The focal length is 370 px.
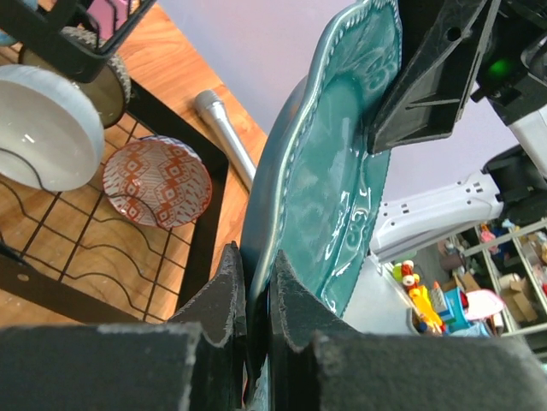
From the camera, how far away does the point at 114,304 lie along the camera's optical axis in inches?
14.46

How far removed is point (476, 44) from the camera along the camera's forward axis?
222 mm

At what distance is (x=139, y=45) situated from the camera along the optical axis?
2.030 feet

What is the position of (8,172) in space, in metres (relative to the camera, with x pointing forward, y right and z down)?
(0.340, -0.251, -0.031)

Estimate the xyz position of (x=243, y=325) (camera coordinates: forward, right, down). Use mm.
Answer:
(72, -6, 24)

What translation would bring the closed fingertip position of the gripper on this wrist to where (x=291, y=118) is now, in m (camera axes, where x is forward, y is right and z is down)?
(-0.024, 0.011, -0.048)

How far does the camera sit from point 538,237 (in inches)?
162.78

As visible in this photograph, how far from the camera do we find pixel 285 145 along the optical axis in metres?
0.12

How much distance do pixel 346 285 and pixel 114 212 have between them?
0.948 feet

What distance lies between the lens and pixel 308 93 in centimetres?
12.4

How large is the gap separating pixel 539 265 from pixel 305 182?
4835mm

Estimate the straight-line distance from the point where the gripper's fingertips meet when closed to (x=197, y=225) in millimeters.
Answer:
345

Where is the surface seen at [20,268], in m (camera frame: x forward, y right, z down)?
(0.262, -0.185, 0.046)

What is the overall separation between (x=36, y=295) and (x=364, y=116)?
0.915ft

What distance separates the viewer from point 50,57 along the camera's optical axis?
0.500 ft

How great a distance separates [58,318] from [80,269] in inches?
2.00

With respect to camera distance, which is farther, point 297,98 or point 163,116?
point 163,116

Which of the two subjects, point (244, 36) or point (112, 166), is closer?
point (112, 166)

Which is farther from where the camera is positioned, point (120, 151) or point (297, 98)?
point (120, 151)

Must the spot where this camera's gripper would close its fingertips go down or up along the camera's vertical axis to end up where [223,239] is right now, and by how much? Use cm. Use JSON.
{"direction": "down", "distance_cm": 3.2}

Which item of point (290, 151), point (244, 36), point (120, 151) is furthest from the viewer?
point (244, 36)

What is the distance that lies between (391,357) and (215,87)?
77.0 cm

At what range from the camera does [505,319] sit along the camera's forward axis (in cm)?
400.1

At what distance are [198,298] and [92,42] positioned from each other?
0.37 meters

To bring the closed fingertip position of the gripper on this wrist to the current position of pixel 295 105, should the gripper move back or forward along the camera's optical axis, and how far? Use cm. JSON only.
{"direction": "back", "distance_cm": 2.0}

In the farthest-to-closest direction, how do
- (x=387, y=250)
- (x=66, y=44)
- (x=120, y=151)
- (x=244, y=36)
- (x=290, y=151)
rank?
(x=387, y=250)
(x=244, y=36)
(x=120, y=151)
(x=66, y=44)
(x=290, y=151)

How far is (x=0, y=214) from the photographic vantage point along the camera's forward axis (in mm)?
331
